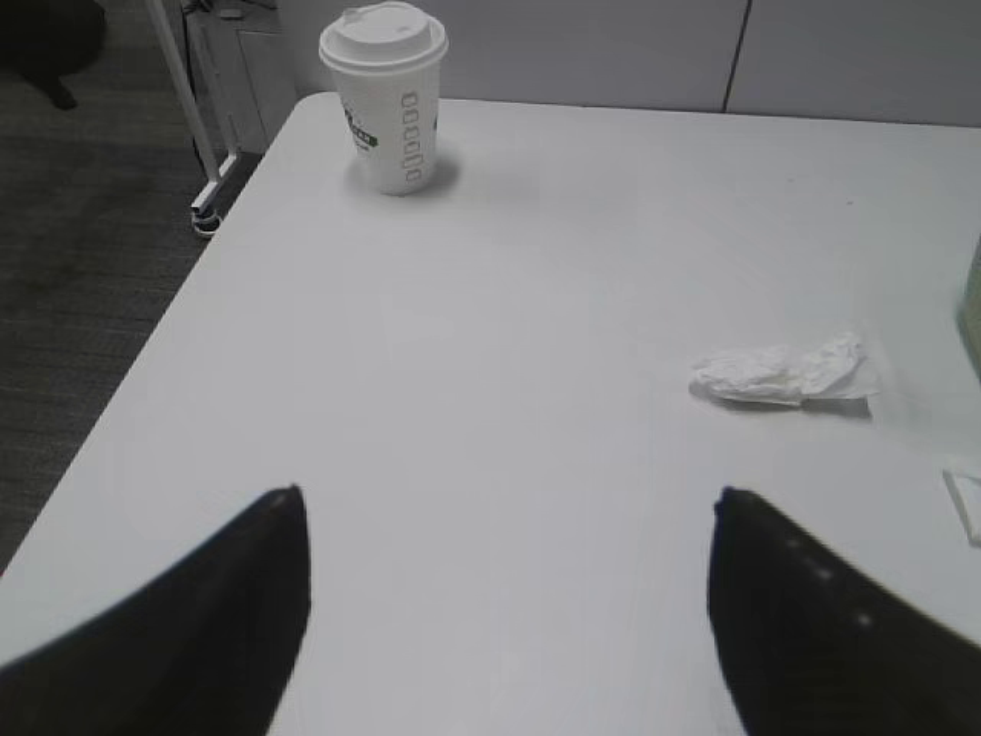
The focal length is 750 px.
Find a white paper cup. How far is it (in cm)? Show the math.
Pixel: (383, 49)
Opposite edges: (345, 113), (438, 78)
Size in the image = √((438 − 345)² + (113 − 78)²) = 99 px
Real size ≈ 7.3 cm
Distance = focal length × real size / size in the image = 750 × 7.3 / 99 = 55.3 cm
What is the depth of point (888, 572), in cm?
37.5
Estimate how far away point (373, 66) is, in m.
0.52
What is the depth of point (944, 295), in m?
0.52
